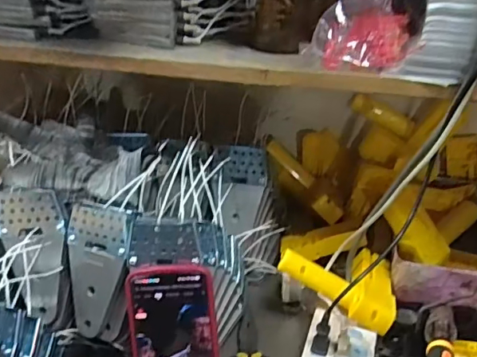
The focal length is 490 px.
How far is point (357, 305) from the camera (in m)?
0.58
